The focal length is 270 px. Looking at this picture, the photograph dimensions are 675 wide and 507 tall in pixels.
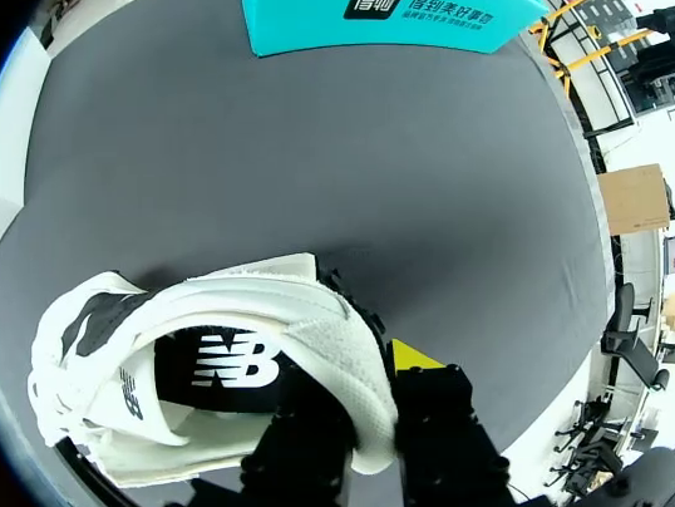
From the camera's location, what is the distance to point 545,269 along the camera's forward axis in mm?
319

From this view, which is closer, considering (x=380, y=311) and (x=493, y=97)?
(x=380, y=311)

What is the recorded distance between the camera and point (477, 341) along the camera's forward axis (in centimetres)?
28.4

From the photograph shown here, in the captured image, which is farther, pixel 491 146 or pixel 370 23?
pixel 491 146

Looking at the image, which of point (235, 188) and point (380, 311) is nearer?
point (235, 188)

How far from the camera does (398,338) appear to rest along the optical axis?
0.26m

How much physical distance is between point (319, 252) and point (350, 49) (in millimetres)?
251

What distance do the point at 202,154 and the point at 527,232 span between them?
42.3cm

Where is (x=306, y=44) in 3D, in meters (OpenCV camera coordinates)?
(-0.046, -0.238, 0.233)

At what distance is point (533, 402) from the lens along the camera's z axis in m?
0.32

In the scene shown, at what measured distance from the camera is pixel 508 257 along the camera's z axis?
298 millimetres

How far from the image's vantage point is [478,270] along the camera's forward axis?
0.937 ft

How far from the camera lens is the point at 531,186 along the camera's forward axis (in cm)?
31.4

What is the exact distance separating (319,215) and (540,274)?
0.34m

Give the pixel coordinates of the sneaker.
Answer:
(108, 350)

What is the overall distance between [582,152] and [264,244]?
2.224 ft

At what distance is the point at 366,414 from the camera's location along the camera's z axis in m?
0.07

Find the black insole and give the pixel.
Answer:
(232,369)

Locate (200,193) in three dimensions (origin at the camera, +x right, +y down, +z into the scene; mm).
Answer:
(-132, -54, 221)
